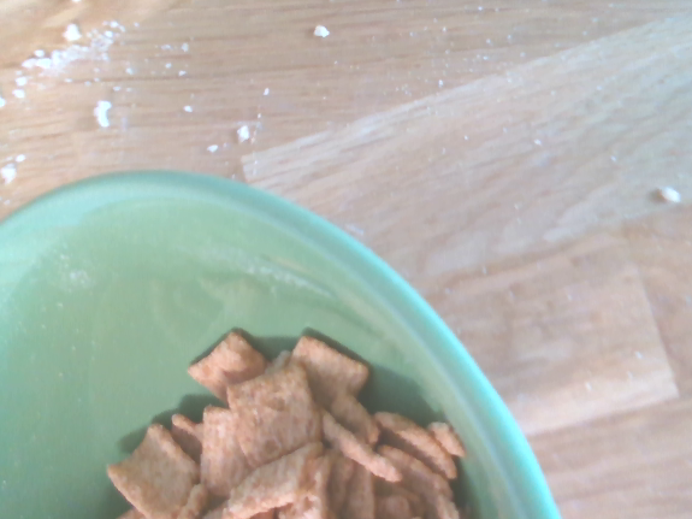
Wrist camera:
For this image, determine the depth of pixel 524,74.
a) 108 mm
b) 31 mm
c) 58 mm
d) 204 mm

d) 204 mm

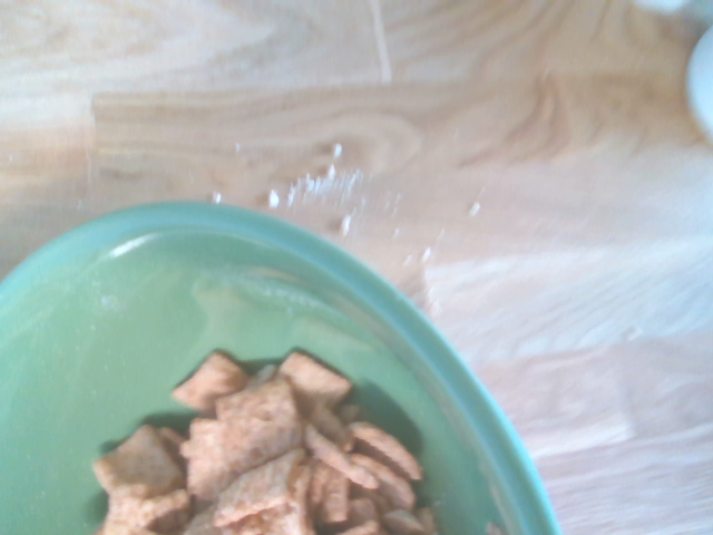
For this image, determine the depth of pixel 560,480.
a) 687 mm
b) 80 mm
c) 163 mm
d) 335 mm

d) 335 mm

